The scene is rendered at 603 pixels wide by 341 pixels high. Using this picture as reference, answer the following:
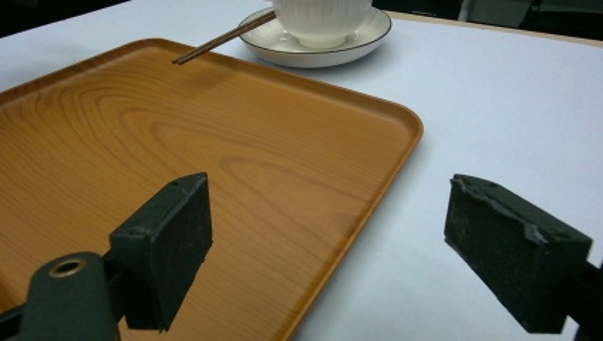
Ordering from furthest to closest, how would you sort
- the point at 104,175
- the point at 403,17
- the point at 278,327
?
the point at 403,17
the point at 104,175
the point at 278,327

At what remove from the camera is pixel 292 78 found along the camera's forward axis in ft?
1.00

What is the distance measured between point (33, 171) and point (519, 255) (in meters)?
0.31

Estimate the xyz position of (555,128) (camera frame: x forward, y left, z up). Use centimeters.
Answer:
(25.0, -20.7, 3.4)

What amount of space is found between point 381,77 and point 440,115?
3.23 inches

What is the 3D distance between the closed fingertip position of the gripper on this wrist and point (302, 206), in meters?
0.09

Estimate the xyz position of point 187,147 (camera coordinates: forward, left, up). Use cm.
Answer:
(25.0, 9.2, 1.9)

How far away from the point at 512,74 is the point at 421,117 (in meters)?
0.13

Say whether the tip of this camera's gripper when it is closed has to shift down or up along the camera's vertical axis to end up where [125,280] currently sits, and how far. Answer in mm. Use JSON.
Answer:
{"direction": "down", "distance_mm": 17}

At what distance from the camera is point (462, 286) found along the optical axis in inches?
6.27

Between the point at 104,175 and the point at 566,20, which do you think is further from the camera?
the point at 566,20

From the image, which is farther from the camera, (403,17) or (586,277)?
(403,17)

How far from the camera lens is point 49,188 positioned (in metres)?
0.22

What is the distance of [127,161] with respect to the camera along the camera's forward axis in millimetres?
241

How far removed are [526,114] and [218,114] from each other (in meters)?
0.27

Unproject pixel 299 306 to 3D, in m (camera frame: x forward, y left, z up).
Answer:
(0.154, 0.001, -0.068)

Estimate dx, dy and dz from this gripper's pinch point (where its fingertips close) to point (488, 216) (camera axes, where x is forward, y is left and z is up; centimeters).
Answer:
(-3.3, -3.9, -0.5)

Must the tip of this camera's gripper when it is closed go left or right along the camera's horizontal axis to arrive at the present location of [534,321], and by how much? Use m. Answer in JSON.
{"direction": "right", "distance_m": 0.044}

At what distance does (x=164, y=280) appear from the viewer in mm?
67

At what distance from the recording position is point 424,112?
27.5 centimetres

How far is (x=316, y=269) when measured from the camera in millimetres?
169

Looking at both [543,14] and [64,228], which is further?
[543,14]

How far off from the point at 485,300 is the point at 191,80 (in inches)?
12.65

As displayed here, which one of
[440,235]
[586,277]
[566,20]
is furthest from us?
[566,20]

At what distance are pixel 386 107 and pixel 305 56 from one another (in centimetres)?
10.1

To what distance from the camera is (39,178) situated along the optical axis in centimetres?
23.2

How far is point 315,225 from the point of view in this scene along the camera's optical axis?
19.0cm
